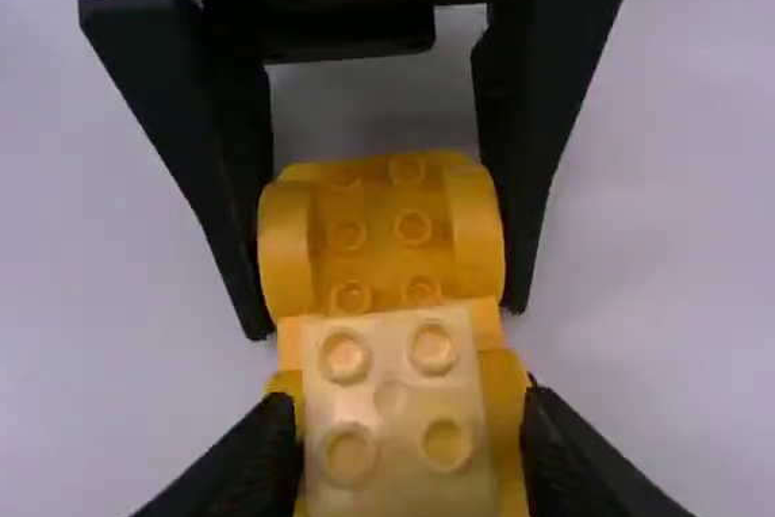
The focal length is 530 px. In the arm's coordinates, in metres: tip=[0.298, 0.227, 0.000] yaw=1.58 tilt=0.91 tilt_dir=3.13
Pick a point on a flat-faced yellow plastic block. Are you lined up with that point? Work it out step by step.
Flat-faced yellow plastic block: at (399, 473)
Spot straight below the gripper: (412, 421)
Offset right in the picture ≈ -0.002 m
Offset up in the picture ≈ -0.008 m
Picture right, in the arm's axes = (cos(yaw), sin(yaw)) = (cos(1.58), sin(1.58)) = (-0.009, 1.000)
Picture up, in the arm's axes = (-sin(yaw), cos(yaw)) = (-1.000, -0.009)
Move = offset right × picture right + offset up × picture up = -0.002 × (-0.009, 1.000) + (-0.008) × (-1.000, -0.009) = (0.008, -0.002) m
Goal = tip + move = (0.298, 0.227) + (0.008, -0.002) = (0.306, 0.225) m
Length of the move = √(0.008² + (-0.002)²) = 0.008 m
Lined up (within 0.02 m)? 0.008 < 0.02, so yes
